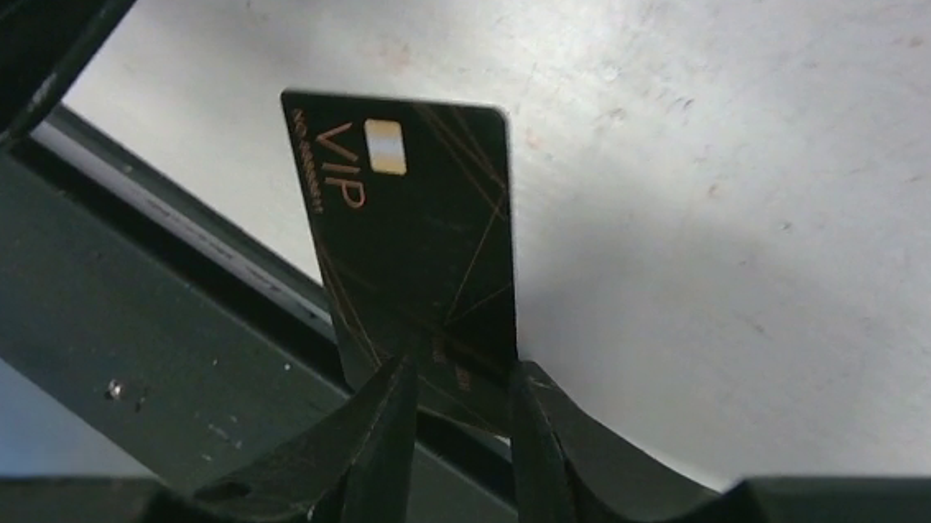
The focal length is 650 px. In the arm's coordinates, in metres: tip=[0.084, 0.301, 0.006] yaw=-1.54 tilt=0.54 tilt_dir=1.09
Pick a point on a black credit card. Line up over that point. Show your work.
Black credit card: pixel (403, 180)
Spot straight below the gripper: (473, 356)
Error right in the picture ≈ -0.017 m
Error up in the picture ≈ 0.043 m
Picture right, in the arm's axes = (cos(yaw), sin(yaw)) = (cos(-1.54), sin(-1.54)) = (0.031, -1.000)
Picture up, in the arm's axes = (-sin(yaw), cos(yaw)) = (1.000, 0.031)
Move = error right × picture right + error up × picture up = -0.017 × (0.031, -1.000) + 0.043 × (1.000, 0.031) = (0.042, 0.018) m
Target = tip + move = (0.084, 0.301) + (0.042, 0.018) = (0.126, 0.319) m
Length of the move = √(0.042² + 0.018²) = 0.046 m
Already lined up (within 0.02 m)? 0.046 ≥ 0.02, so no
